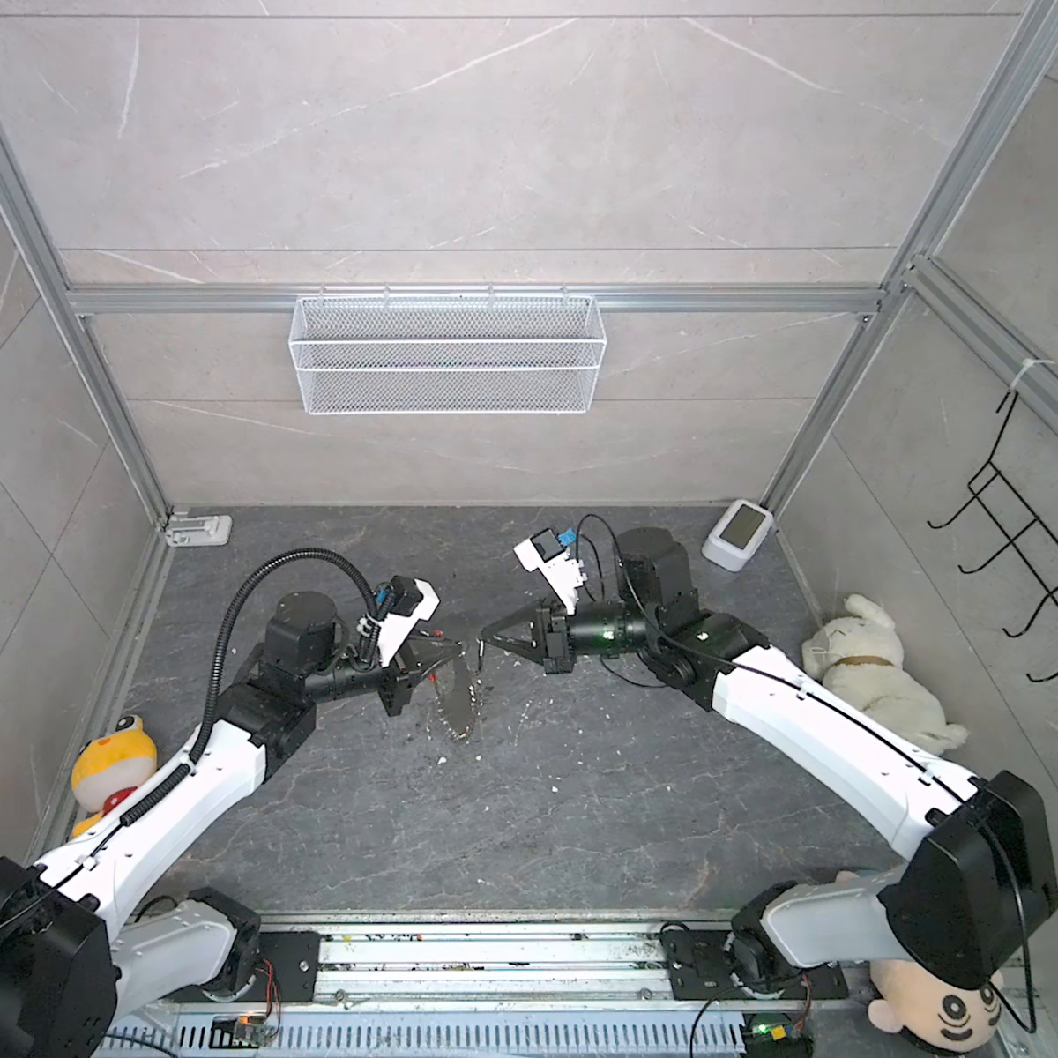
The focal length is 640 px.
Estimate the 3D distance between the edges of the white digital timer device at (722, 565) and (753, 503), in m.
0.147
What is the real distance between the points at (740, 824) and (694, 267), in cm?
77.6
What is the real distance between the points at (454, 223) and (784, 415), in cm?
66.6
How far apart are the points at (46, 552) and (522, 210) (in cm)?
82.1
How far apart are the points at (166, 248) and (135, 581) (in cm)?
58.7
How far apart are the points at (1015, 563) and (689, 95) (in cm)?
66.9
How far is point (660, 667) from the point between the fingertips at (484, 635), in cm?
20.0
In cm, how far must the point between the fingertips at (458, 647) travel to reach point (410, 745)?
26.1
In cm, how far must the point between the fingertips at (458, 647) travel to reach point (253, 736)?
26.2
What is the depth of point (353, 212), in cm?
86.0
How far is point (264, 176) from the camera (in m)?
0.820
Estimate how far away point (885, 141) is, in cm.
80.3
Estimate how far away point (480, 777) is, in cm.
90.0
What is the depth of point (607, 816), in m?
0.869
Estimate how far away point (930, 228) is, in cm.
85.7
